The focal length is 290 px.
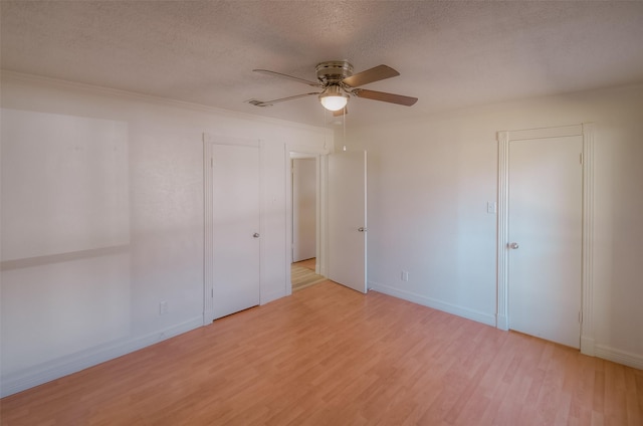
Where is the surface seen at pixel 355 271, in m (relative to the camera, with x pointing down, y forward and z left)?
(0.85, 4.20, -0.49)

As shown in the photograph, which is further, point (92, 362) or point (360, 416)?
point (92, 362)

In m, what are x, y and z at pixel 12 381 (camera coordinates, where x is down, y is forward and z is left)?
(1.26, 2.18, 2.31)

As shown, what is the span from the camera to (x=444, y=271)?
3.51 m

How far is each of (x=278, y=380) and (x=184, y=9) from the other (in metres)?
2.50

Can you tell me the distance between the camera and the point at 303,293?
4129mm

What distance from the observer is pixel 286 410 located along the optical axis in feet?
6.54

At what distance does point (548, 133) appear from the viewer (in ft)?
9.02

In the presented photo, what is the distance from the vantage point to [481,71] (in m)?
2.17

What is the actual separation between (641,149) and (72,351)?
498 cm

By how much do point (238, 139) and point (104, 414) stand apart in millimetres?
2726

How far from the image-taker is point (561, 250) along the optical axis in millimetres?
2738

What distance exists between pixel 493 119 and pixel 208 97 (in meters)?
2.93

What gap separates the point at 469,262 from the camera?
331cm

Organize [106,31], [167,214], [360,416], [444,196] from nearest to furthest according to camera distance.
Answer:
[106,31]
[360,416]
[167,214]
[444,196]

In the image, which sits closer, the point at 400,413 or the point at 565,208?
the point at 400,413

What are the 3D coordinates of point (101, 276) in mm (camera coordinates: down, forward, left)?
(560, 2551, 1928)

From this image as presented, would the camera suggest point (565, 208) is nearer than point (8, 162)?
No

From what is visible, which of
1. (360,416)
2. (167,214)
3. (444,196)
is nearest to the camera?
(360,416)

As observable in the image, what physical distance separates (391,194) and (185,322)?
2.91 meters

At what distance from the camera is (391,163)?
3916mm

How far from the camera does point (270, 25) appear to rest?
1527 mm

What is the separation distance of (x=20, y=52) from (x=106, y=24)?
0.83 metres
